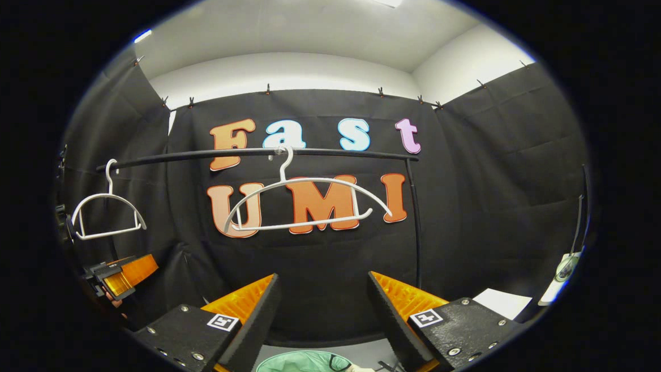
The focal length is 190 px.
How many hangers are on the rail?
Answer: There are two hangers on the rail.
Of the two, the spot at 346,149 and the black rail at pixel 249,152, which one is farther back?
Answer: The spot at 346,149.
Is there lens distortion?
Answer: Yes, it's a wide fisheye view with curved edges and black corners.
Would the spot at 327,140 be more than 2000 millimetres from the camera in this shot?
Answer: No.
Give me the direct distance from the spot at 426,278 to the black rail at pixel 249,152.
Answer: 1276 millimetres.
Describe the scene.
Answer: A gripper with orange and black fingers points toward a dark rail with pale hangers on it. Behind it, black curtains carry colourful letters spelling "Fast UMI". Something green lies at the bottom of the view, and part of another orange and black device shows at the left.
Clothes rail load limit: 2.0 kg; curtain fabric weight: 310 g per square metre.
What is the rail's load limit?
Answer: The rail's load limit is 2.0 kg.
